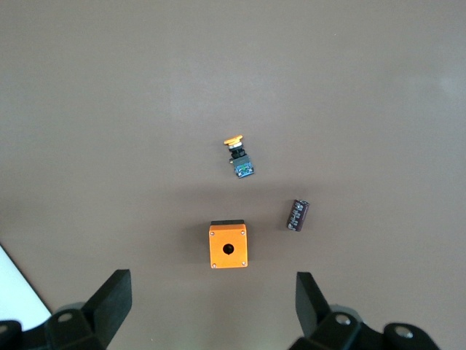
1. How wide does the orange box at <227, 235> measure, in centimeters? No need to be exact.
About 7 cm
